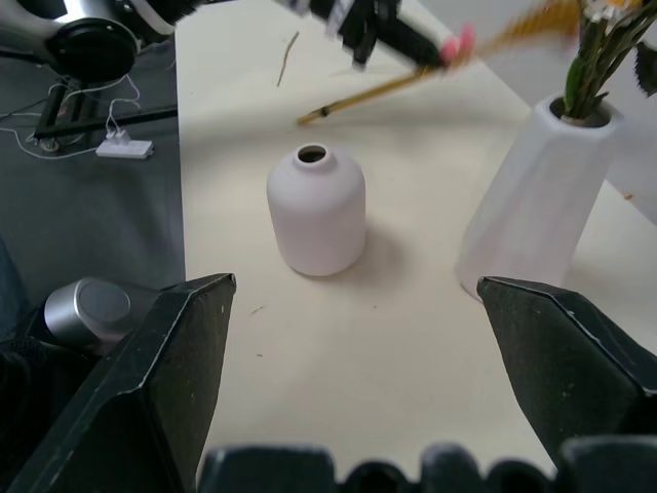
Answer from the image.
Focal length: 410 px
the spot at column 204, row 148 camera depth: 43.2 centimetres
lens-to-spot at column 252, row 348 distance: 28.1 centimetres
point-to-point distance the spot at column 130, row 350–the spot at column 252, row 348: 22.6 centimetres
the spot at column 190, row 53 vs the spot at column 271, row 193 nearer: The spot at column 271, row 193
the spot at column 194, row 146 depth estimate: 43.5 centimetres
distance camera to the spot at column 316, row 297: 30.5 centimetres
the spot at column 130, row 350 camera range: 6.3 centimetres
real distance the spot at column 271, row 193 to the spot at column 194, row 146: 20.3 centimetres
